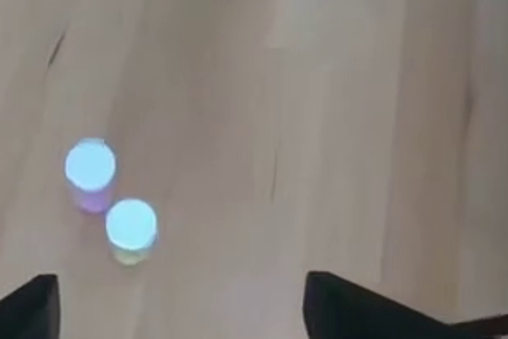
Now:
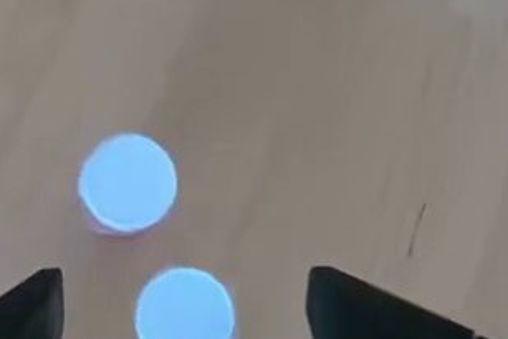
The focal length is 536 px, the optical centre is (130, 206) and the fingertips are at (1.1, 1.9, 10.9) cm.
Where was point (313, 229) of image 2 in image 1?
[211, 190]
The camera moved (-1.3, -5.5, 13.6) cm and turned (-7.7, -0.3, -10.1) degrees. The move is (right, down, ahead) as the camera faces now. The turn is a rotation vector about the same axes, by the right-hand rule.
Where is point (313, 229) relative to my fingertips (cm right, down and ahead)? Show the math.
Match in image 1: (211, 190)
Lens distortion: small
With the camera's turn undone = (211, 190) rotated by (7.7, 0.3, 10.1) degrees = (223, 133)
Disparity in y = 133 - 229 = -96 px
Pixels from centre = 133 - 206 = -73 px
Depth = (focal length × move down - pixels from centre × move ahead) / disparity = (536 × (-5.5) - (-73) × 13.6) / (-96) = (-2948 - (-992.8)) / (-96) = -1955.2 / (-96) = 20.4 cm
Right of the camera = (x - centre x) × depth / focal length = (313 - 130) × 20.4 / 536 = 7.0 cm
Down from the camera = (y - centre y) × depth / focal length = (229 - 206) × 20.4 / 536 = 0.9 cm
From the fingertips = (right, down, depth) - fingertips = (7.0, 0.9, 20.4) - (1.1, 1.9, 10.9) = (5.9, -1.0, 9.5) cm
Would the fingertips close on that exact spot? no
